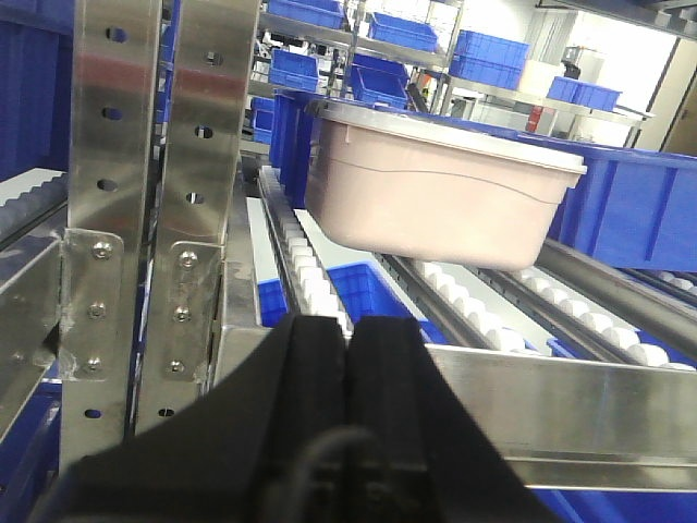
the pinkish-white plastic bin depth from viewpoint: 23in.
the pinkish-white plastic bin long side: 11in.
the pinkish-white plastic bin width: 6in.
